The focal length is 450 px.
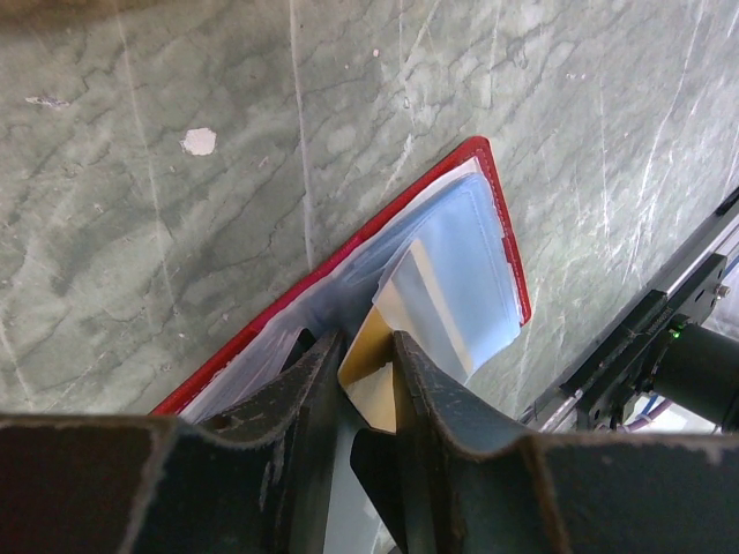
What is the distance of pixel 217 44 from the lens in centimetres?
10.2

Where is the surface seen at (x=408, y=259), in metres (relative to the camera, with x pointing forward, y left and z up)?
(0.153, -0.013, 0.007)

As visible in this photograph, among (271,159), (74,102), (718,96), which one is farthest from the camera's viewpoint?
(718,96)

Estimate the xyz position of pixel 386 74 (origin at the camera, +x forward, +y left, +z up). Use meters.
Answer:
(0.130, -0.005, 0.060)

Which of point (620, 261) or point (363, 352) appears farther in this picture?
point (620, 261)

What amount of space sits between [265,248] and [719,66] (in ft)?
0.956

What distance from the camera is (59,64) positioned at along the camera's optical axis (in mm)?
87

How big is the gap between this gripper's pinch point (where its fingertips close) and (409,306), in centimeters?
1.8

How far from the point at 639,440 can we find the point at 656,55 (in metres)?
0.244

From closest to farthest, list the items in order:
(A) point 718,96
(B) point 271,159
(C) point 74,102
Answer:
1. (C) point 74,102
2. (B) point 271,159
3. (A) point 718,96

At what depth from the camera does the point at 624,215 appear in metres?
0.256

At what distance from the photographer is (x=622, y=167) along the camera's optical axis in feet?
0.769

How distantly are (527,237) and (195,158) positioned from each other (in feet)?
0.489

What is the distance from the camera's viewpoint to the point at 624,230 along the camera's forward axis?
0.862 feet

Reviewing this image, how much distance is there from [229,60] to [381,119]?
1.87 inches

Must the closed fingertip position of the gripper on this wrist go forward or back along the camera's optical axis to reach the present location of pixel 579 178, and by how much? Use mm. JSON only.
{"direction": "forward", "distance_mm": 63}

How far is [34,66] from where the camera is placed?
0.085 metres

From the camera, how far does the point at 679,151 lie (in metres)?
0.270

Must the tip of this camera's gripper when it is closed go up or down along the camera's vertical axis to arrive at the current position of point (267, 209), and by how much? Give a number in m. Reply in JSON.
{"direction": "up", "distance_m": 0.038}

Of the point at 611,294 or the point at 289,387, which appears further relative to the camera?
the point at 611,294

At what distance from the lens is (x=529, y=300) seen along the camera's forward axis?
0.742 ft

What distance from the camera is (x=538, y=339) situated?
24.8 cm

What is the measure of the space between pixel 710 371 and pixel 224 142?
0.358m

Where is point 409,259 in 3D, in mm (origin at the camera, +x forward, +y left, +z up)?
(153, -14, 7)

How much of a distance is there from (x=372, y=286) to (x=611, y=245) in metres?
0.177

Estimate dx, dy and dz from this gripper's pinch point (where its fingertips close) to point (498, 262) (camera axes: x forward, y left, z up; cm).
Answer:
(3.4, -5.1, 2.6)
